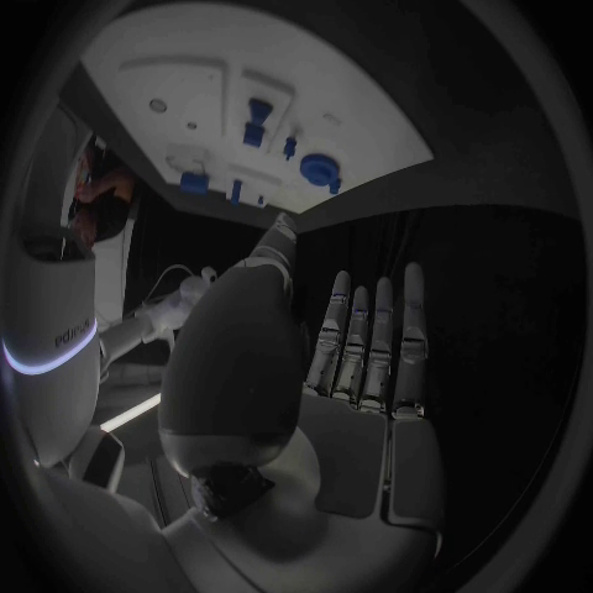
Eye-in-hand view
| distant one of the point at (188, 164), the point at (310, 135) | The point at (188, 164). |
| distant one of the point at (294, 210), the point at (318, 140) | The point at (294, 210). |
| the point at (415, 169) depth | 0.155 m. |
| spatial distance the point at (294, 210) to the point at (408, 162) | 0.310 m. |
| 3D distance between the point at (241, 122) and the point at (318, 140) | 0.092 m. |
